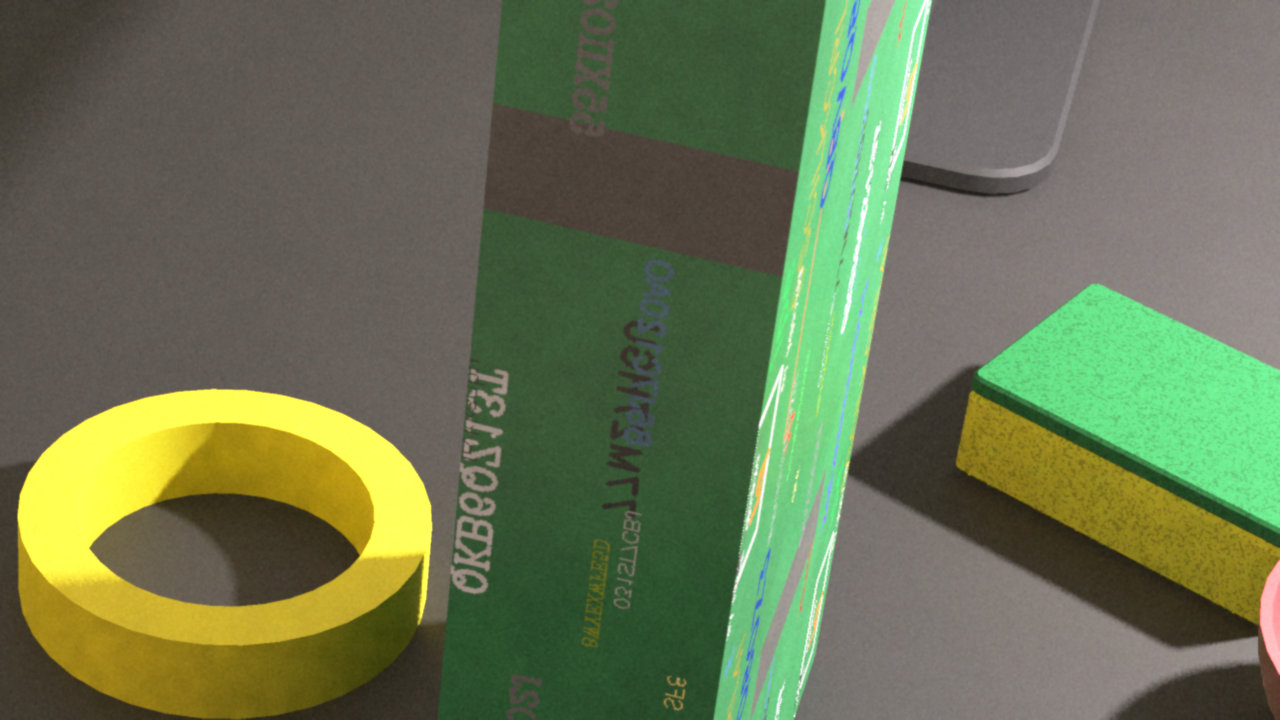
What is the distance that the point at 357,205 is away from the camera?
0.98 m

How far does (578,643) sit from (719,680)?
2.8cm

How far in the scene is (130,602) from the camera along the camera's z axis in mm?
785

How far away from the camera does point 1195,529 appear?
859 mm

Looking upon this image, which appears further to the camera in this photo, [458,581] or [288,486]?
[288,486]

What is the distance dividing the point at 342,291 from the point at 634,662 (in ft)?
1.18

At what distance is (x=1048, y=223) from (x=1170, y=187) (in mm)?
52

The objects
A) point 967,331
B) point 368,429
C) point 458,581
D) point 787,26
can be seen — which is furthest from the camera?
point 967,331

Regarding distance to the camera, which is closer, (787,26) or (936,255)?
(787,26)

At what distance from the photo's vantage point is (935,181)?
1027 millimetres

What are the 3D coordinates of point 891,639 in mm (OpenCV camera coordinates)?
(66, 74, 841)

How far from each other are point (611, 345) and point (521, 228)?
0.089ft

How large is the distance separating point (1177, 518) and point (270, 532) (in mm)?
244

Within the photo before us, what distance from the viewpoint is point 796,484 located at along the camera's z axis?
66.6 centimetres

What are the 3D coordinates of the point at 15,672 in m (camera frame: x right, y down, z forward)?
(-0.156, 0.078, 0.795)

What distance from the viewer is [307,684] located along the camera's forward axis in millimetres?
791

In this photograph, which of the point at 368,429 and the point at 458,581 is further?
the point at 368,429

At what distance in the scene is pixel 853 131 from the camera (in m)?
0.61

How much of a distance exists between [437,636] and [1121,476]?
193 mm

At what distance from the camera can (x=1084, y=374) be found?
891 millimetres

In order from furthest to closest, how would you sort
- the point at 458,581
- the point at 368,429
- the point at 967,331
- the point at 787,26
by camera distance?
1. the point at 967,331
2. the point at 368,429
3. the point at 458,581
4. the point at 787,26

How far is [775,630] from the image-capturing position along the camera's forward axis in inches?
27.44

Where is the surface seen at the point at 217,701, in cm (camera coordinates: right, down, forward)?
(-10.4, 8.4, 78.6)
